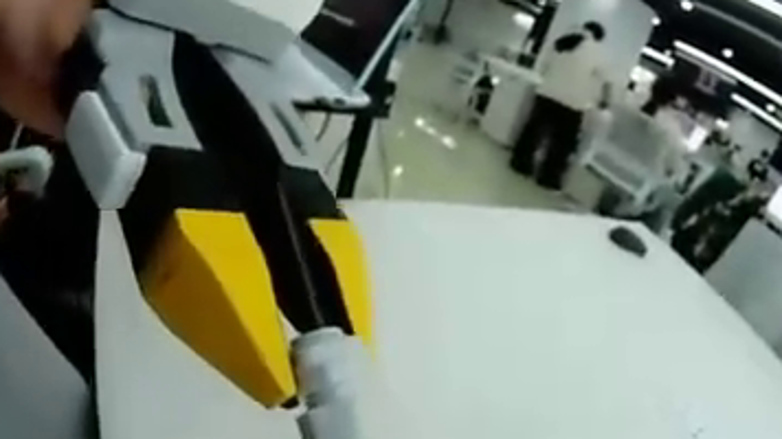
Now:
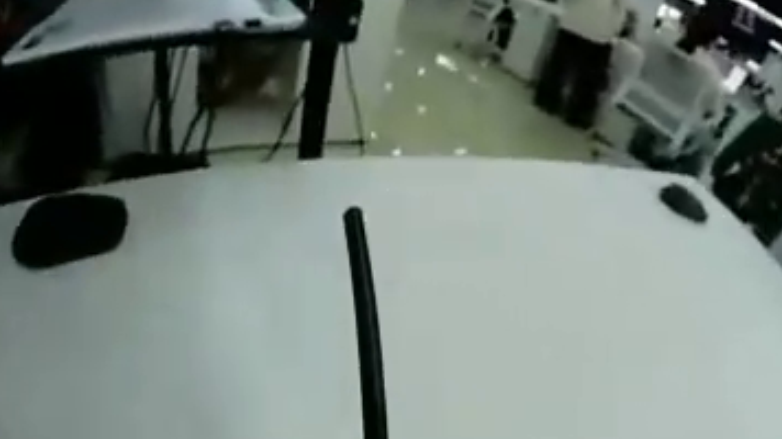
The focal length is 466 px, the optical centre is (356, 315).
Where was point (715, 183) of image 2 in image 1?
[673, 235]
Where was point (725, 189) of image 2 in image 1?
[683, 240]
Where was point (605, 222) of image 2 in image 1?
[561, 251]
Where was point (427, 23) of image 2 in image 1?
[410, 86]
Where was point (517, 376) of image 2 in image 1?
[504, 329]
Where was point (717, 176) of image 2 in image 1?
[676, 229]
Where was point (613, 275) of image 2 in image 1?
[566, 283]
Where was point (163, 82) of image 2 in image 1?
hidden
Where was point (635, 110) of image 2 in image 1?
[602, 171]
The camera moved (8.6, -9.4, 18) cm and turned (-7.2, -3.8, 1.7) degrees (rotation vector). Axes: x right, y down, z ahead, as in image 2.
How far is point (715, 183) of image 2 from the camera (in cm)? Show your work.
In image 1: (673, 235)
Lens distortion: too large to triangulate
Depth by eye ≈ 184.7 cm
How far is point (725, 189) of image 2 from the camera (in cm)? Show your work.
In image 1: (683, 240)
Lens distortion: too large to triangulate
Depth by eye ≈ 175.5 cm
